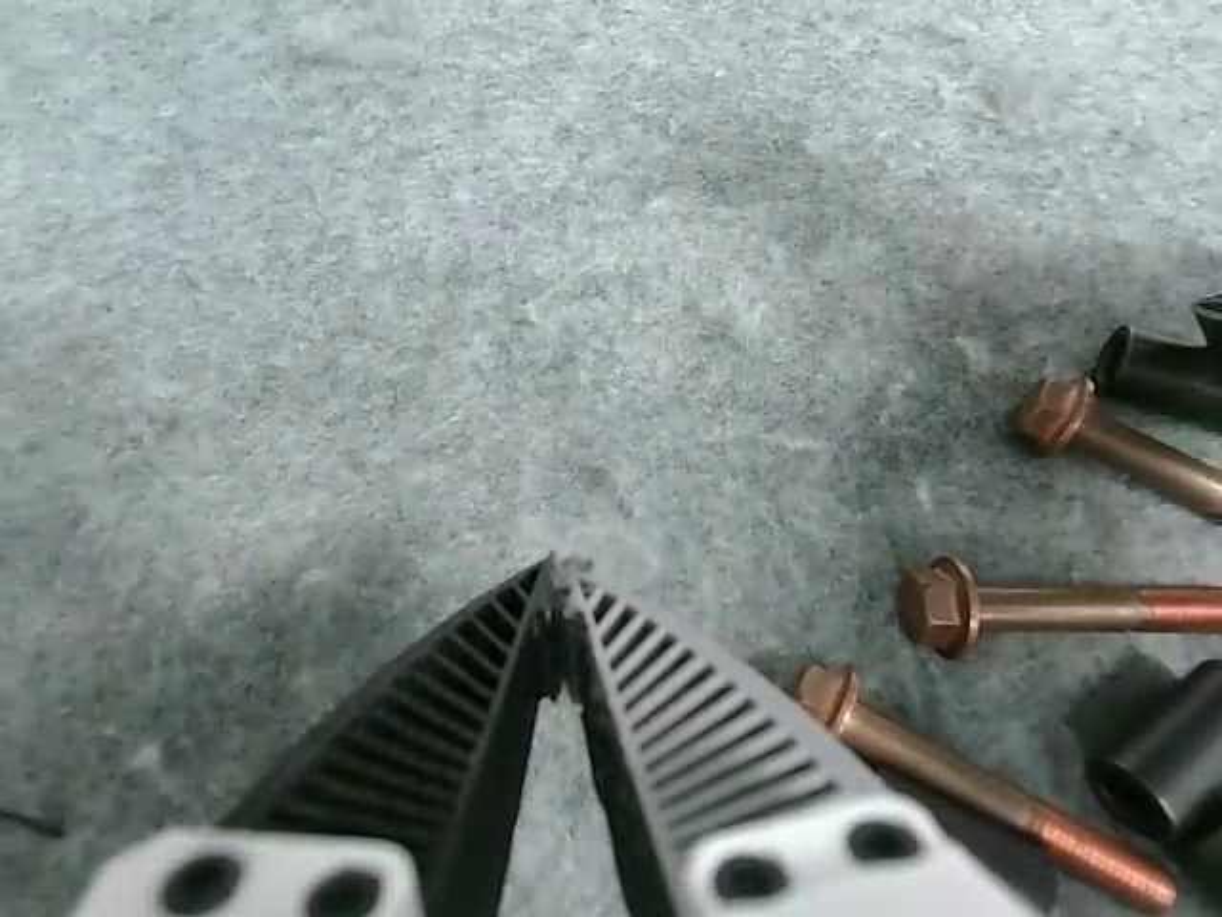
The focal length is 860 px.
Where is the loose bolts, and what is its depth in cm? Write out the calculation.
Position in the image: (1047, 608)
Opposite edges: (895, 601), (1170, 632)
Size in pixels = √((1170 − 895)² + (632 − 601)²) = 277 px
Actual size ≈ 5.6 cm
Distance from the camera = focal length × actual size ÷ size in pixels = 860 × 5.6 ÷ 277 = 17.4 cm
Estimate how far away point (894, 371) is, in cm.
20.6
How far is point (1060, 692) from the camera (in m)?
0.17
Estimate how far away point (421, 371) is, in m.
0.20
